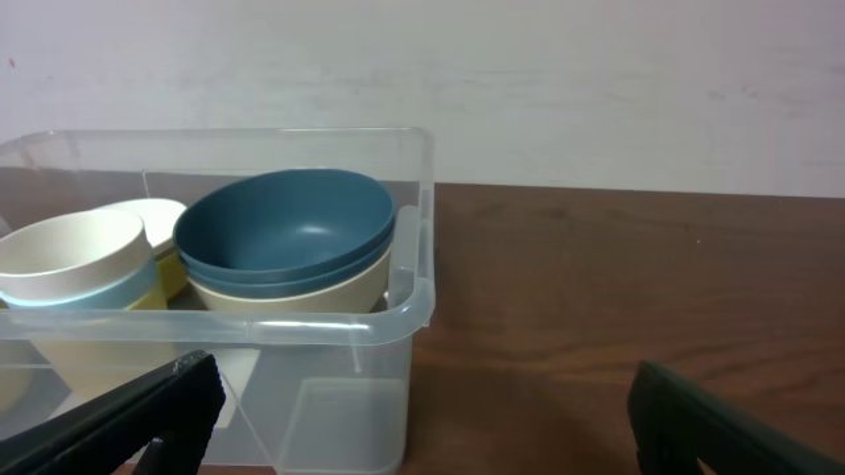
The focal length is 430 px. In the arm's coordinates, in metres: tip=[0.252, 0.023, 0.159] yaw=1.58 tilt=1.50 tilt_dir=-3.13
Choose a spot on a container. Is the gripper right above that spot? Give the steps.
Container: at (411, 310)
Where the gripper would land: below the image
Gap right in the image ≈ -0.005 m
Gap up in the image ≈ 0.065 m
Image right, in the arm's axes = (cos(yaw), sin(yaw)) = (cos(1.58), sin(1.58)) = (-0.009, 1.000)
Image up, in the arm's axes = (-sin(yaw), cos(yaw)) = (-1.000, -0.009)
Move = gap right * image right + gap up * image up = -0.005 * (-0.009, 1.000) + 0.065 * (-1.000, -0.009) = (-0.065, -0.006) m
Goal = tip + move = (0.252, 0.023) + (-0.065, -0.006) = (0.187, 0.017) m
Length of the move = sqrt((-0.065)^2 + (-0.006)^2) = 0.065 m
Lined up (within 0.02 m)? 0.065 >= 0.02, so no
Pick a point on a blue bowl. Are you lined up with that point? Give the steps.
Blue bowl: at (285, 231)
Where the gripper would land: below the image
Gap right in the image ≈ -0.134 m
Gap up in the image ≈ 0.287 m
Image right, in the arm's axes = (cos(yaw), sin(yaw)) = (cos(1.58), sin(1.58)) = (-0.009, 1.000)
Image up, in the arm's axes = (-sin(yaw), cos(yaw)) = (-1.000, -0.009)
Move = gap right * image right + gap up * image up = -0.134 * (-0.009, 1.000) + 0.287 * (-1.000, -0.009) = (-0.286, -0.137) m
Goal = tip + move = (0.252, 0.023) + (-0.286, -0.137) = (-0.034, -0.114) m
Length of the move = sqrt((-0.286)^2 + (-0.137)^2) = 0.317 m
Lined up (within 0.02 m)? 0.317 >= 0.02, so no
